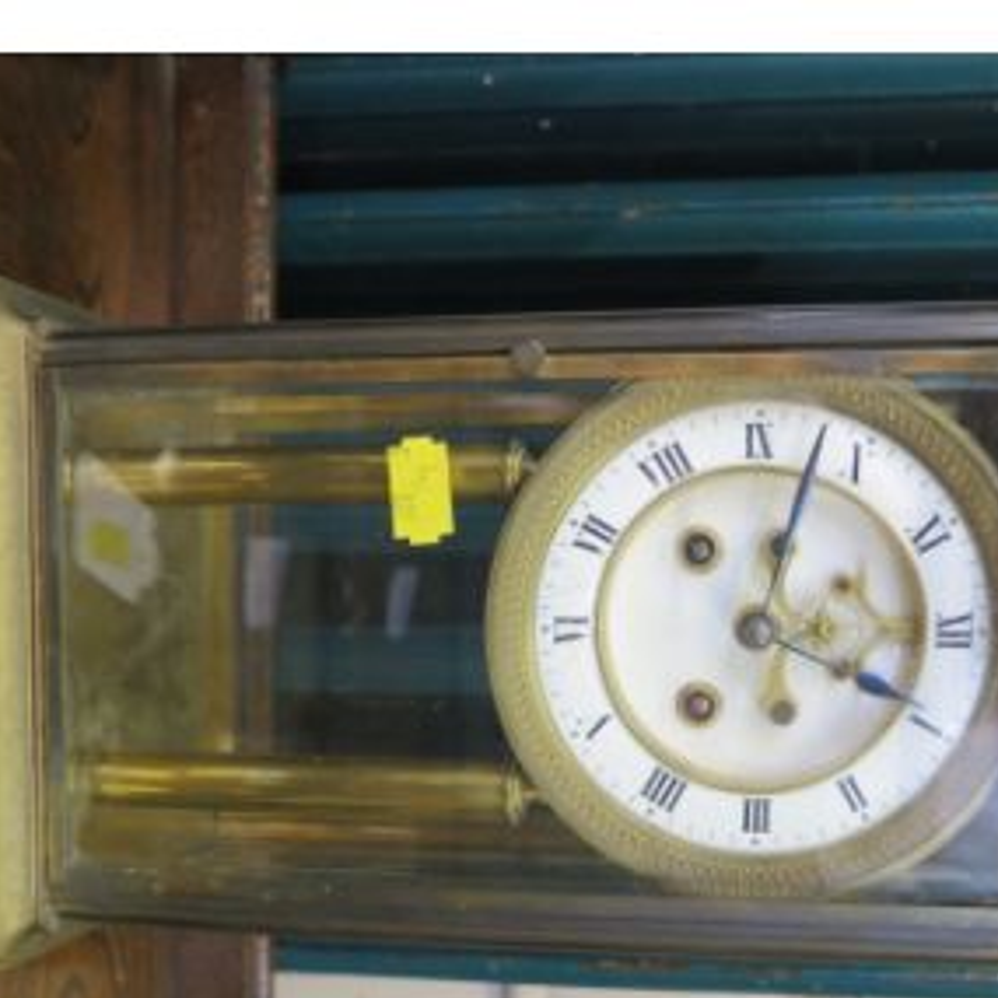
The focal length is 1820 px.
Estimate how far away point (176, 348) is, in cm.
46.1
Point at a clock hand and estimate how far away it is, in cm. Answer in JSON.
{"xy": [796, 516], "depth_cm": 44.0}
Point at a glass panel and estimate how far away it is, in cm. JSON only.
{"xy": [618, 621], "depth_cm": 44.7}
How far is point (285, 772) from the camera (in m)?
0.479
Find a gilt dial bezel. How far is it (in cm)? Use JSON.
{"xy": [562, 754], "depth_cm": 44.9}
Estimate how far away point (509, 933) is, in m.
0.453
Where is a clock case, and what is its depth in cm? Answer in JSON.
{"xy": [355, 772], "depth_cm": 47.3}
